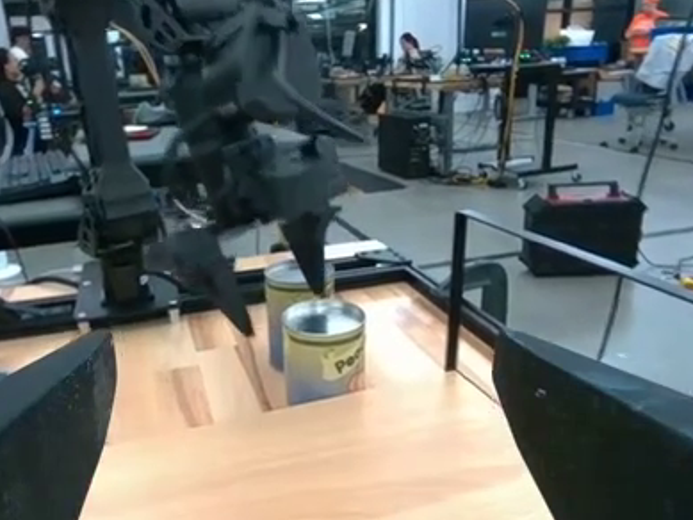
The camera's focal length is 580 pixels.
Input: I need to know if the spot at (13, 381) is closer than 0.1 m to the camera.
Output: yes
Input: Based on this photo, what's the distance between the spot at (544, 269) and the spot at (435, 20)?
Output: 2.50 m
Input: Estimate how far the spot at (13, 381) lies from the spot at (173, 239) in the physical scene.
Output: 0.34 m
Input: Tell me the distance from the viewpoint to the spot at (435, 20).
Output: 4.53 m
Input: Relative to the camera, is the spot at (398, 237) nearer than the spot at (647, 15)?
Output: yes
